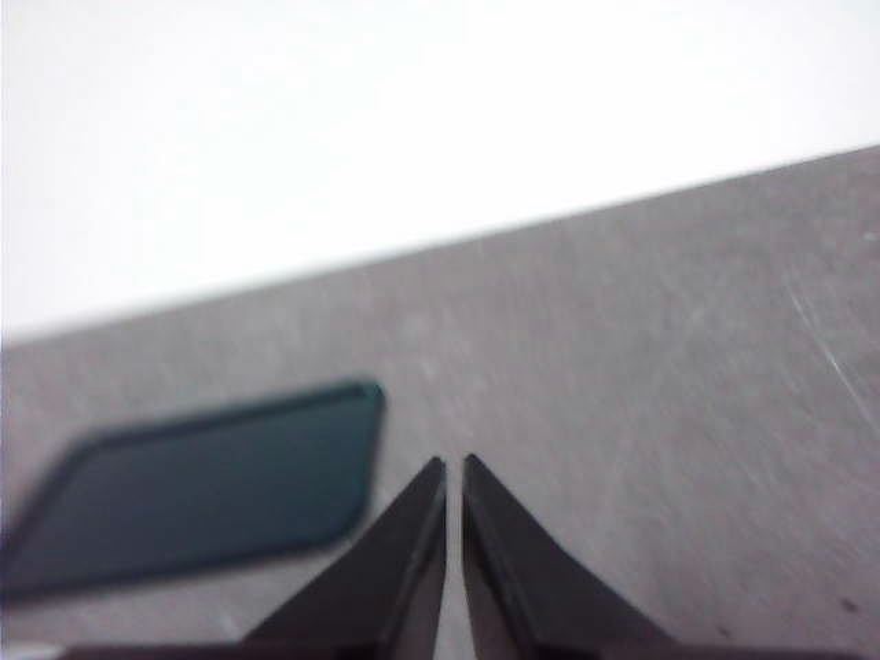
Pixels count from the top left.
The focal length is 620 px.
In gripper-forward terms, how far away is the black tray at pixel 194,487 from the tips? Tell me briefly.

Around 251mm forward.

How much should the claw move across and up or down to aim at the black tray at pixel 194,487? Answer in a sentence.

It needs 174mm to the left and 181mm down.

